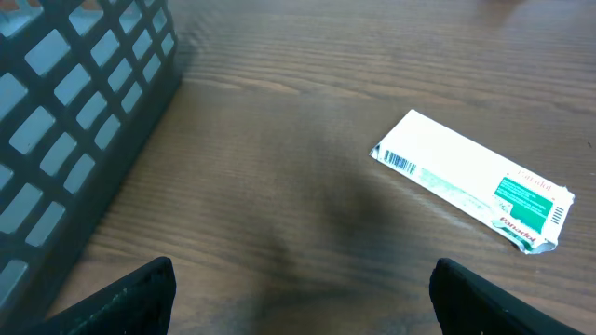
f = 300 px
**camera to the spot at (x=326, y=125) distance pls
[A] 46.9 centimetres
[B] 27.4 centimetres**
B

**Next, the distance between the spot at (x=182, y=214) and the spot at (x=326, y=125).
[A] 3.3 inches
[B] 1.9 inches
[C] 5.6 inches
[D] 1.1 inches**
C

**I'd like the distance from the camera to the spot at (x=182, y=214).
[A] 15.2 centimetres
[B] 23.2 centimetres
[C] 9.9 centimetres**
B

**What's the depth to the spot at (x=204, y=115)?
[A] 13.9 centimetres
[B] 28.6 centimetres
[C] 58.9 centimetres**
B

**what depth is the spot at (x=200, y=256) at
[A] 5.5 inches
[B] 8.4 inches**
B

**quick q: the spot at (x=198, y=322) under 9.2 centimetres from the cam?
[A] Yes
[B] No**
B

